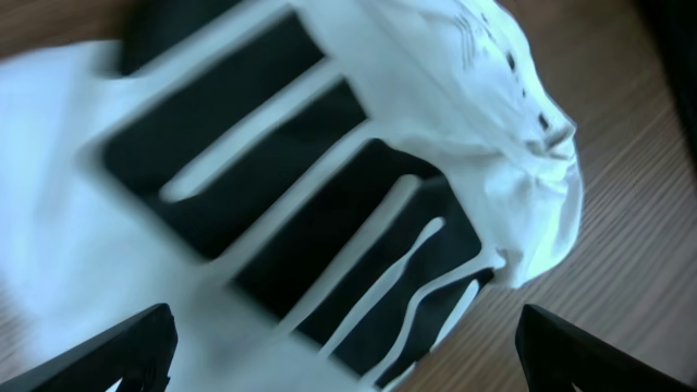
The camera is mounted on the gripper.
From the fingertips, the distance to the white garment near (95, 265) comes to 11.9 cm.
